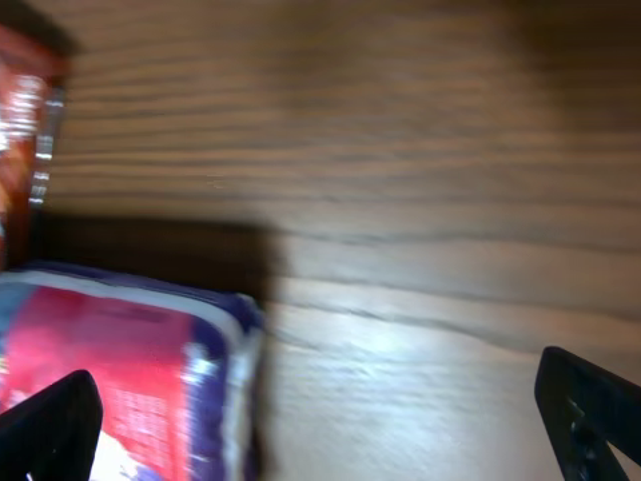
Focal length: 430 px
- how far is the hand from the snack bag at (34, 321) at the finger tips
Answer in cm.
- Approx. 12.1cm.
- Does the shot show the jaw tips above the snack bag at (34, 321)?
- No.
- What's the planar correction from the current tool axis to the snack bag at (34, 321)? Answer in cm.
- 10.1cm left, then 2.4cm down.
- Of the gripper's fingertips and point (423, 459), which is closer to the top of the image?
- The gripper's fingertips.
